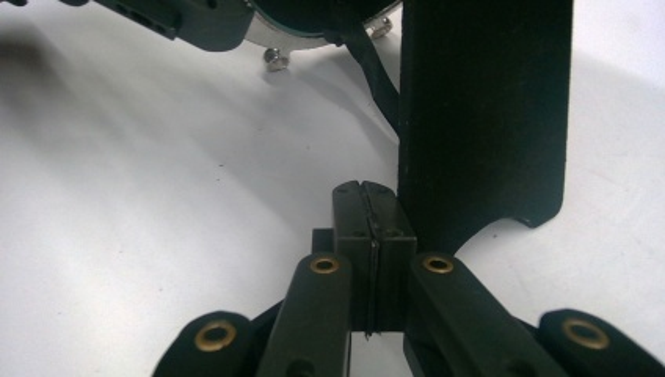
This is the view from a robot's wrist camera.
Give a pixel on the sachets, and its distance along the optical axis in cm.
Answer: sachets not visible
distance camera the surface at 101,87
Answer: 15.7 cm
